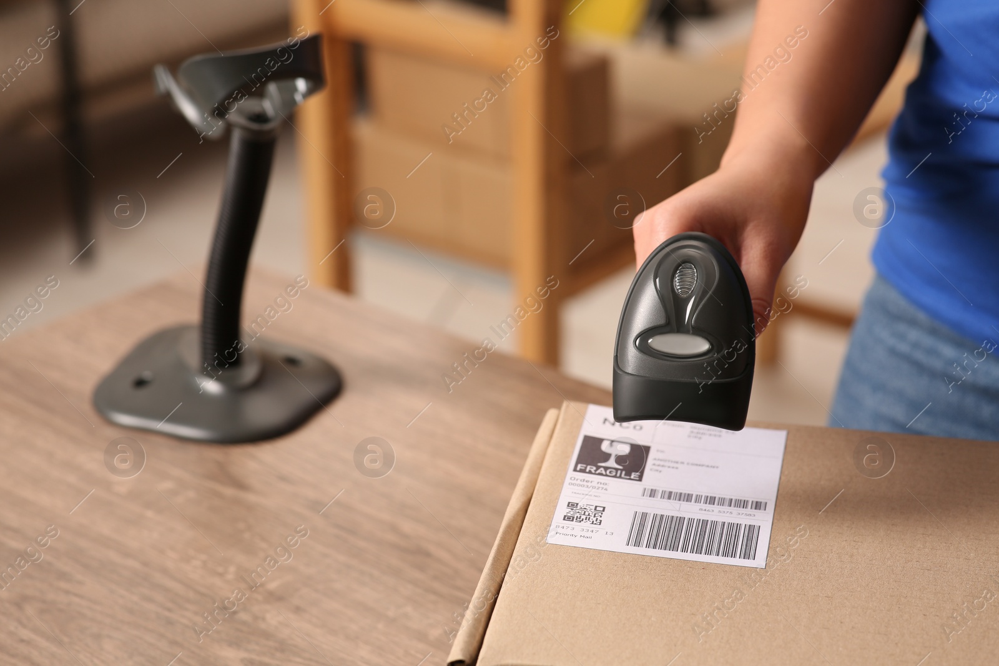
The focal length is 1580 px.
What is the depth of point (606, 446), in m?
0.776
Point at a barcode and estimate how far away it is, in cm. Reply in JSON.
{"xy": [693, 535], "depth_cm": 71.8}
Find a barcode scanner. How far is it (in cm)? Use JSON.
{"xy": [685, 337], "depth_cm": 69.7}
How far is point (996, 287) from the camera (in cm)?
91.2
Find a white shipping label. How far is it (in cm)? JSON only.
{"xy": [672, 490], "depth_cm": 74.5}
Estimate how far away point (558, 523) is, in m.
0.725
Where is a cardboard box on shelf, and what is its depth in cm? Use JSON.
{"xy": [487, 190], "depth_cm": 197.8}
